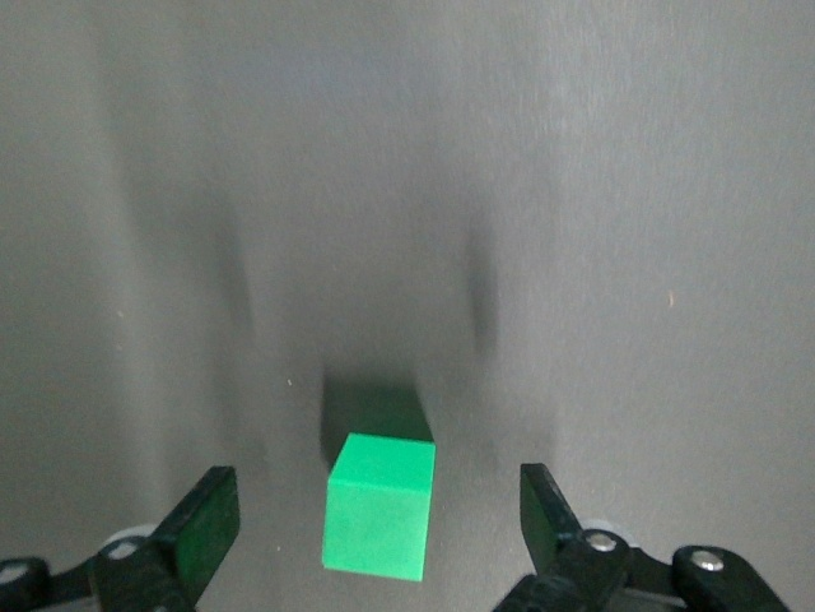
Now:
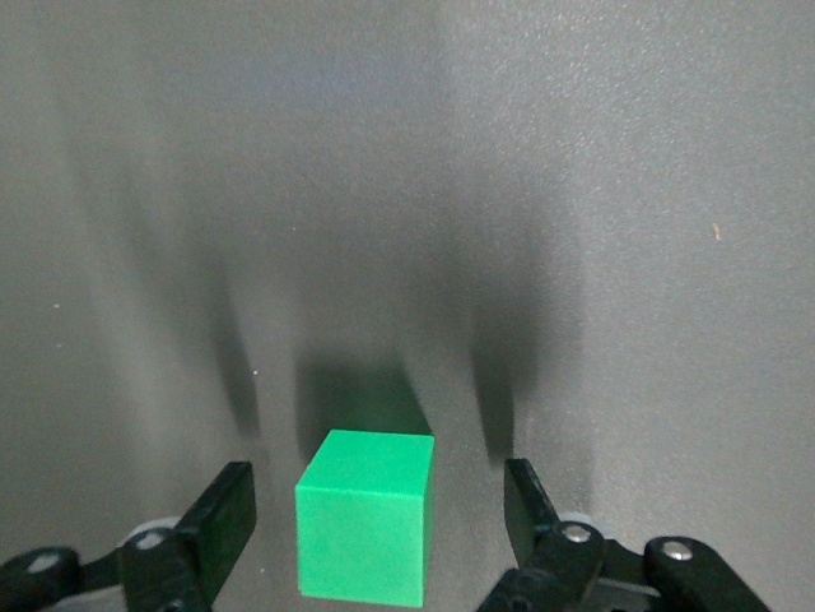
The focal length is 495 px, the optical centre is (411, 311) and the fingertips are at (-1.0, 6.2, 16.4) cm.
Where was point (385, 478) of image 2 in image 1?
[399, 477]
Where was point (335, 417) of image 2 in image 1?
[351, 423]
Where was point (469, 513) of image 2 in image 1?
[460, 508]
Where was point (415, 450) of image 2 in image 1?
[423, 454]
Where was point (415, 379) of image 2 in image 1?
[421, 392]
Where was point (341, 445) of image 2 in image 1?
[361, 447]
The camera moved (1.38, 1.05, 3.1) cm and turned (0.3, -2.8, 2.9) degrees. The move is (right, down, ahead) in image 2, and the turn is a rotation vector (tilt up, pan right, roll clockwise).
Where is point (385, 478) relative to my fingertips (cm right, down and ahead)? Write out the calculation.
Match in image 1: (399, 477)
Lens distortion: small
With the camera's turn undone = (399, 477) rotated by (-0.3, 2.8, -2.9) degrees = (432, 480)
Shift in x = 432 − 385 = 47 px
Pixels from centre = 432 − 411 = 21 px
Depth = (focal length × move right − pixels from centre × move ahead) / shift = (495 × 1.38 − 21 × 3.1) / 47 = (683.1 − 65.1) / 47 = 618 / 47 = 13.1 cm
Right of the camera = (x − centre x) × depth / focal length = (385 − 411) × 13.1 / 495 = -0.7 cm
Down from the camera = (y − centre y) × depth / focal length = (478 − 311) × 13.1 / 495 = 4.4 cm
From the fingertips = (right, down, depth) − fingertips = (-0.7, 4.4, 13.1) − (-1.0, 6.2, 16.4) = (0.3, -1.8, -3.3) cm
Between the fingers? no
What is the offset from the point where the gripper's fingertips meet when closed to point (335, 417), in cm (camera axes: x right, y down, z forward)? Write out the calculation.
Match in image 1: (351, 423)
Lens distortion: small
With the camera's turn undone = (351, 423) rotated by (-0.3, 2.8, -2.9) degrees = (381, 427)
Shift in x = 381 − 335 = 46 px
Pixels from centre = 381 − 411 = -30 px
Depth = (focal length × move right − pixels from centre × move ahead) / shift = (495 × 1.38 − (-30) × 3.1) / 46 = (683.1 − (-93)) / 46 = 776.1 / 46 = 16.9 cm
Right of the camera = (x − centre x) × depth / focal length = (335 − 411) × 16.9 / 495 = -2.6 cm
Down from the camera = (y − centre y) × depth / focal length = (417 − 311) × 16.9 / 495 = 3.6 cm
From the fingertips = (right, down, depth) − fingertips = (-2.6, 3.6, 16.9) − (-1.0, 6.2, 16.4) = (-1.6, -2.6, 0.5) cm
Between the fingers? no
